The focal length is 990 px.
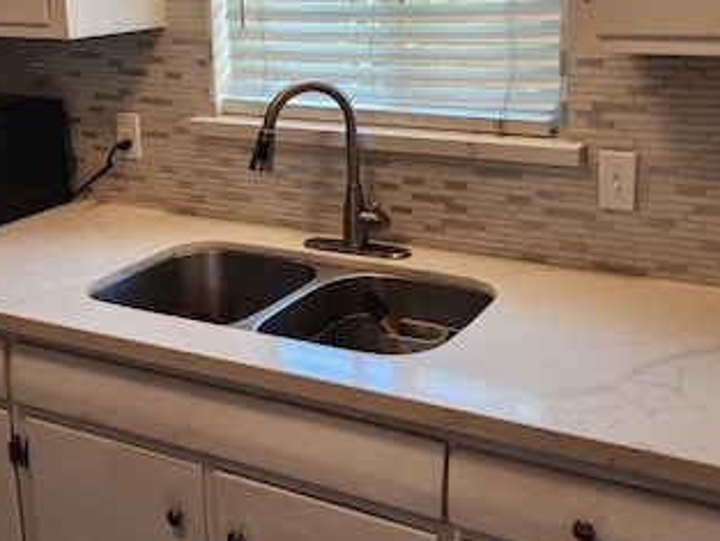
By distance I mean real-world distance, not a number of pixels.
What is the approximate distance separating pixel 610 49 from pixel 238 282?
1.02 meters

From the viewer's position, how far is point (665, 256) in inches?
73.8

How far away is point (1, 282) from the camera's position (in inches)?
78.0

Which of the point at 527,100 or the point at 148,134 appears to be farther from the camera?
the point at 148,134

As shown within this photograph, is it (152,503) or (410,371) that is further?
(152,503)

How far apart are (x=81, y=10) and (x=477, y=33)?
0.86 meters

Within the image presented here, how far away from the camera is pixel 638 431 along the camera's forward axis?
4.40 ft

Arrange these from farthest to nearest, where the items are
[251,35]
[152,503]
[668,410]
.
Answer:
[251,35] → [152,503] → [668,410]

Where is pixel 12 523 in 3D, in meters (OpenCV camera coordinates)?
(-0.68, 0.49, 2.03)

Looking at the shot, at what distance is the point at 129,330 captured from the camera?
173 cm

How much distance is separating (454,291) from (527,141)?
328 mm

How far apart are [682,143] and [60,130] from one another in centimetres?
154

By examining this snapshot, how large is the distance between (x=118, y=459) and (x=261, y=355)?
0.40 metres

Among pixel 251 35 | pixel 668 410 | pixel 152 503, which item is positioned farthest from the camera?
pixel 251 35

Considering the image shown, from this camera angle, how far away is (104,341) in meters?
1.73

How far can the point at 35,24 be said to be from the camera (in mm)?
2142

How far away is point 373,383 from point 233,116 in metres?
1.02

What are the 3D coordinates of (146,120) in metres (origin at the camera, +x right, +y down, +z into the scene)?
(-0.53, -0.37, 2.42)

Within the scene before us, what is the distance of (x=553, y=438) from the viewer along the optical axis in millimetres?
1360

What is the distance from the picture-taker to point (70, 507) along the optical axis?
1929 mm

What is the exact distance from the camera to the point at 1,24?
2191 mm

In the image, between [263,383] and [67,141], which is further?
[67,141]

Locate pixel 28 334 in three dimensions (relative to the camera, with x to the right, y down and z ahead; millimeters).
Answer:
(-599, 113, 1828)
